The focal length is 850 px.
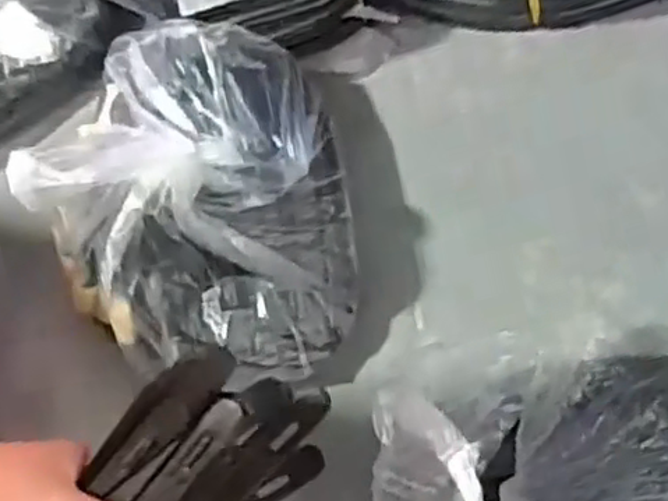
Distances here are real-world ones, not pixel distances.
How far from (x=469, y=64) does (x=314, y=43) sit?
0.102m

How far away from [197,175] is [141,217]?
3.5 cm

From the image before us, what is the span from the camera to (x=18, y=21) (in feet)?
1.858

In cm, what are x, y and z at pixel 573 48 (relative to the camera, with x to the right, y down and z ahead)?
(15.9, -13.3, 55.8)

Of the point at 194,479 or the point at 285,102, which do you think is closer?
the point at 194,479

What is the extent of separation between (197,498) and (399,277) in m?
0.195

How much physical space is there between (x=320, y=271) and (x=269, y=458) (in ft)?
0.459

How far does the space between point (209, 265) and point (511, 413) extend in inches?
7.21

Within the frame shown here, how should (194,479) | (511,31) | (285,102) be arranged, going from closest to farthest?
(194,479), (285,102), (511,31)

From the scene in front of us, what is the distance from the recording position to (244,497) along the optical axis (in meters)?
0.379

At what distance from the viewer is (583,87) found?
548 mm

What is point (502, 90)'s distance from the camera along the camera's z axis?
1.816ft

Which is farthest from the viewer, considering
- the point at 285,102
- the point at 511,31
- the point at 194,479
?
the point at 511,31

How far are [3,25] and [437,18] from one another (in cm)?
27.5

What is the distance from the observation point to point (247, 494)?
1.245ft

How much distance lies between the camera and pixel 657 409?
0.439 m

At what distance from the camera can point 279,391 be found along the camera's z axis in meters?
0.383

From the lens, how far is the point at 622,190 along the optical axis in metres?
0.547

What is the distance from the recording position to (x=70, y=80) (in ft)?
1.895

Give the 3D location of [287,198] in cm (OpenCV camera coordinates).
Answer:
(-2.5, -2.9, 49.2)

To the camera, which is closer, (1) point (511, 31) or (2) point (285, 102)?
(2) point (285, 102)

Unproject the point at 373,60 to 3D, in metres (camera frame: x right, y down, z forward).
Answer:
(0.027, -0.124, 0.570)
